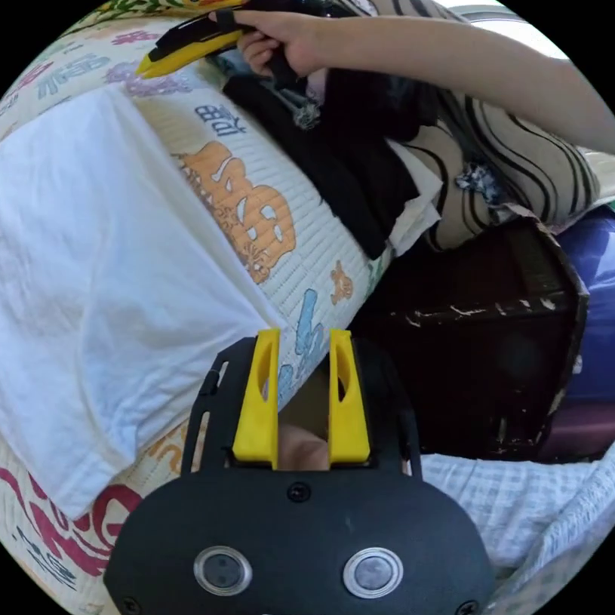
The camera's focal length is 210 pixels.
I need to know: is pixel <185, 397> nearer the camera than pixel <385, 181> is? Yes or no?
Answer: Yes.
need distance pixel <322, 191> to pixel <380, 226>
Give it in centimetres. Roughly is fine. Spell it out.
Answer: Thirteen centimetres.
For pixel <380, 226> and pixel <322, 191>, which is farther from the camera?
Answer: Pixel <380, 226>.
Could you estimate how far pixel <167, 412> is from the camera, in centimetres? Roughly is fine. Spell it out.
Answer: Sixteen centimetres.
